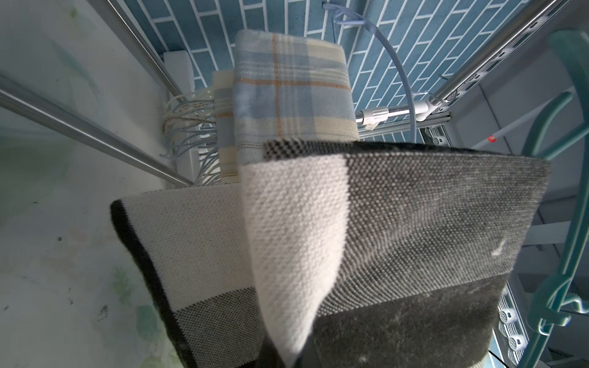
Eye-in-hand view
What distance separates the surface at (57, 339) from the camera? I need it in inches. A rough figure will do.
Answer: Approx. 6 in.
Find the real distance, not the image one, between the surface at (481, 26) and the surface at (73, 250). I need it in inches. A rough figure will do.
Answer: Approx. 34 in.
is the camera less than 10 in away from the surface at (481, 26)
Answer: No.
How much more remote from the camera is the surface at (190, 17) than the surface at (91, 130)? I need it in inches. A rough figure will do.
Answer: Approx. 8 in.
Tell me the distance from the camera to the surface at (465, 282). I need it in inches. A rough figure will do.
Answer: Approx. 5 in.
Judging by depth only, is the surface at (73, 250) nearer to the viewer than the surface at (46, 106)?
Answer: No.
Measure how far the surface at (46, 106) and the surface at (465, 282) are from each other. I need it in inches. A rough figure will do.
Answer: Approx. 12 in.
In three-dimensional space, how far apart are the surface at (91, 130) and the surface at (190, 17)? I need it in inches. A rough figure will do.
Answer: Approx. 13 in.
